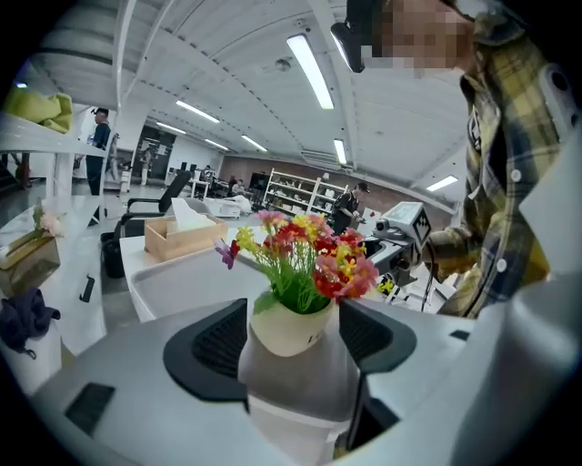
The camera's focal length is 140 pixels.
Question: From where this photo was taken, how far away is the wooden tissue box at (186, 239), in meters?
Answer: Relative to the camera, the wooden tissue box at (186, 239) sits at a depth of 0.300 m.

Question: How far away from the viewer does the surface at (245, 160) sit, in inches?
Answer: The range from the camera to the surface at (245, 160) is 183.3 in.

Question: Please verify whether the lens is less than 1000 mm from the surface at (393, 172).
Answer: no

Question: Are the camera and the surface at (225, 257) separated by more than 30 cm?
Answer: no

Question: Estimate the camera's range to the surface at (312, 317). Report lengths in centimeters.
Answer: Seen from the camera, the surface at (312, 317) lies at a depth of 14.9 cm.

